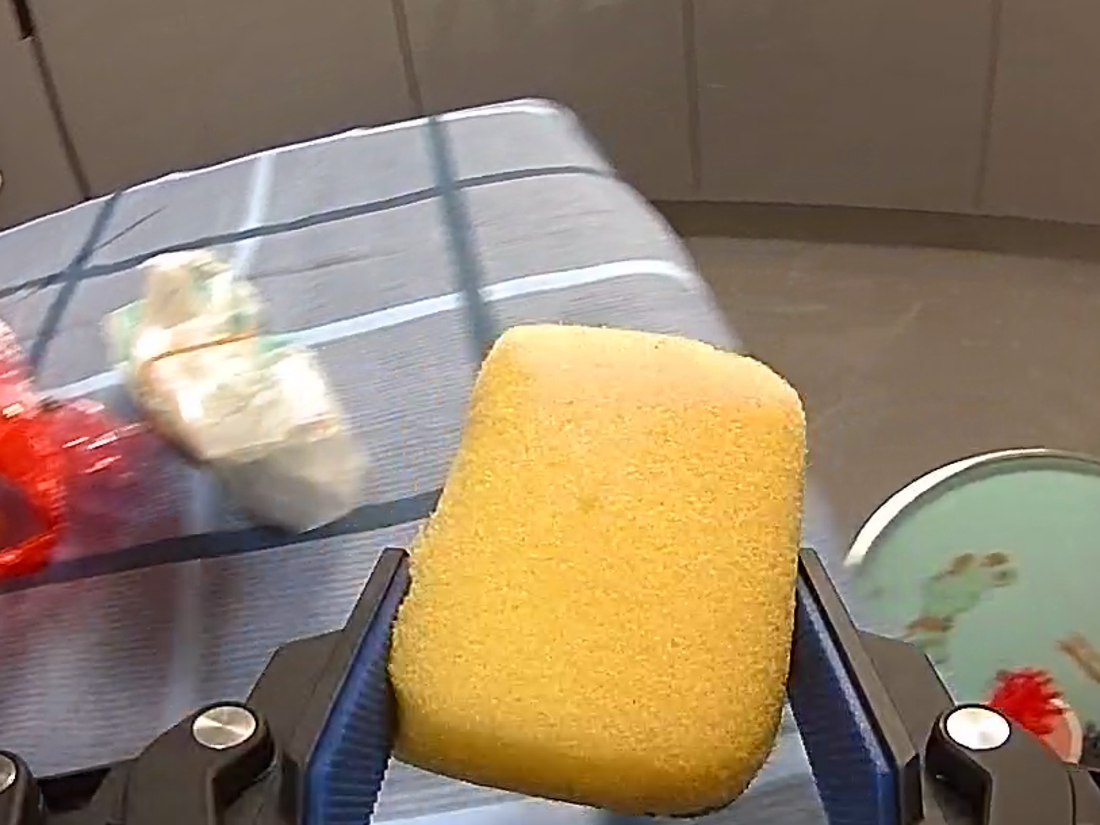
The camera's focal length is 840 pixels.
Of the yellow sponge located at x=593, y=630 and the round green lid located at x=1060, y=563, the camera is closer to the yellow sponge.
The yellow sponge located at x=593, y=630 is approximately 2.0 inches in width.
